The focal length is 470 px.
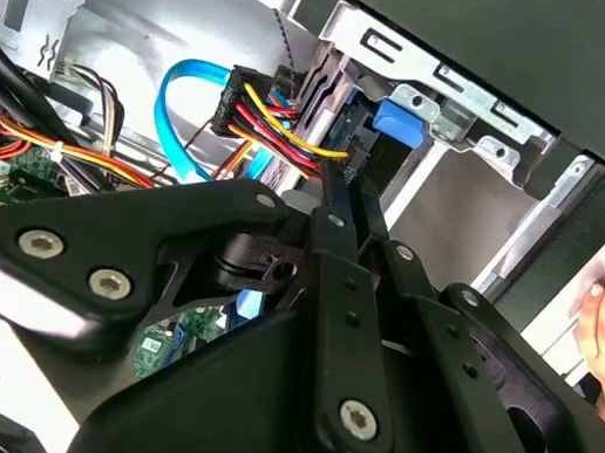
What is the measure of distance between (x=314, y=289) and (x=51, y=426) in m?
0.048

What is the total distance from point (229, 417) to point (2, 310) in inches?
1.45

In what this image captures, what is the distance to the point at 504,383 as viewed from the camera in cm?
10.5

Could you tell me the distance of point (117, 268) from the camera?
73 mm

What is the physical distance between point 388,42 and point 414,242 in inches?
6.54

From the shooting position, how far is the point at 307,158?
16.8 centimetres

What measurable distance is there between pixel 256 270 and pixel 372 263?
0.111ft

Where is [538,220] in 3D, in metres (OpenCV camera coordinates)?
(0.082, -0.002, 0.160)

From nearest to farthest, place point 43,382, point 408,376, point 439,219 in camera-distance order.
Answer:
point 43,382
point 408,376
point 439,219

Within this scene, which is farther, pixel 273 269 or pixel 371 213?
pixel 371 213

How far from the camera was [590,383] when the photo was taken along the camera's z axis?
0.438m

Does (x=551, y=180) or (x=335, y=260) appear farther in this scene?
(x=551, y=180)

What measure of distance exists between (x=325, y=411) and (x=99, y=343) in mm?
34

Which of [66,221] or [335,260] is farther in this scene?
[335,260]

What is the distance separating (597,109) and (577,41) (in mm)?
22

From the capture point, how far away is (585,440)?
0.084 metres

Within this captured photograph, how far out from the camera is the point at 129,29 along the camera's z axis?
27.9 centimetres

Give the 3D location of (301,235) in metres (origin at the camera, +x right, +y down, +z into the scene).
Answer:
(0.000, 0.002, 0.118)

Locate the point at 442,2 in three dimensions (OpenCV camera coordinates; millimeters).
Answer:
(37, -60, 122)

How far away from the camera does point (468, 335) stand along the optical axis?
9.5 centimetres

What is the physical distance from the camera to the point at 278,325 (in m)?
0.085

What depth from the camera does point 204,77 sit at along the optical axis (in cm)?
18.5

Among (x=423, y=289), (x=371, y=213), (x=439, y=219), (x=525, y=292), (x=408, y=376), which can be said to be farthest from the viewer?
(x=439, y=219)
